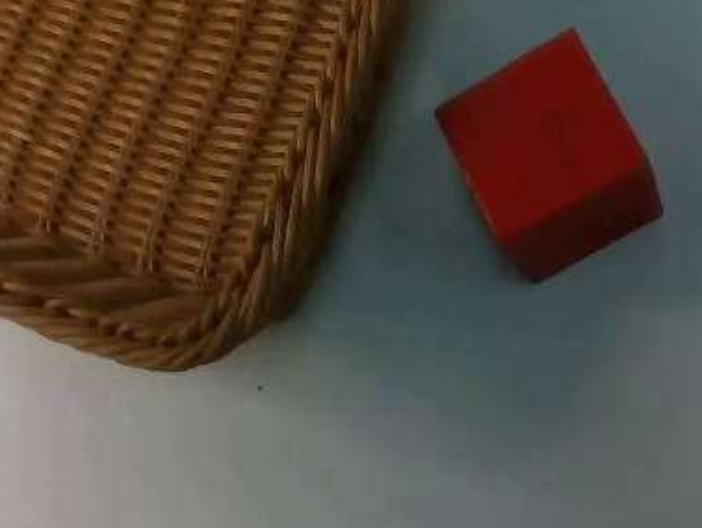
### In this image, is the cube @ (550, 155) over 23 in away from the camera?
No

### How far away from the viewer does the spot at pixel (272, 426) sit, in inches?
It's about 15 in away.

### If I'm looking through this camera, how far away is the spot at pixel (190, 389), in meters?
It's about 0.41 m away.

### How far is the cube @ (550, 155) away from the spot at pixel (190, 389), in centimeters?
Roughly 16 cm in a straight line.

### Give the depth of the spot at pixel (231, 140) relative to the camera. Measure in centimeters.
That's 42 cm.

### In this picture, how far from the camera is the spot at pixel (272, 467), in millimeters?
It's about 387 mm away.

